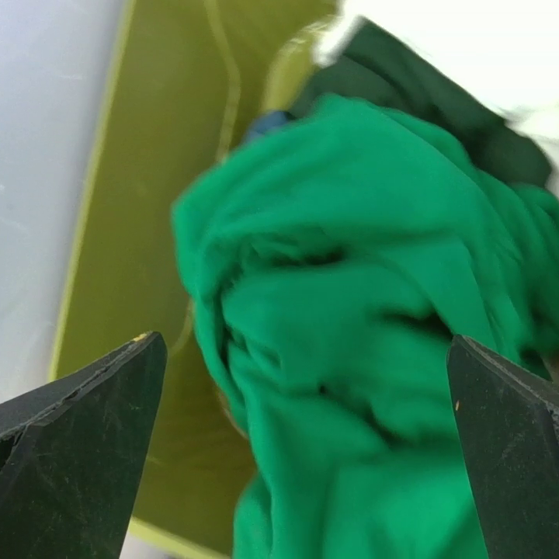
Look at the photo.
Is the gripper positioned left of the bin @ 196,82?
No.
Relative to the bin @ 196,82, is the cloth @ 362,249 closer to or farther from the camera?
closer
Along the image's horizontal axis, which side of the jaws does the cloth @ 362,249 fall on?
right
